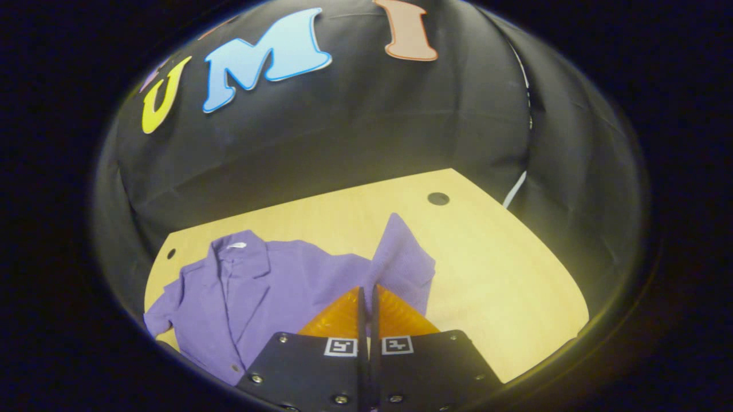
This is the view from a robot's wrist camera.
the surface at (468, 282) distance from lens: 234 mm
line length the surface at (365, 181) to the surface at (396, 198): 112 mm
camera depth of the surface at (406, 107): 378 mm
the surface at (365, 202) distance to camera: 437 mm
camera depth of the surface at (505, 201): 528 mm
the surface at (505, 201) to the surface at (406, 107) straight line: 501 mm
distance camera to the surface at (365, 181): 496 mm
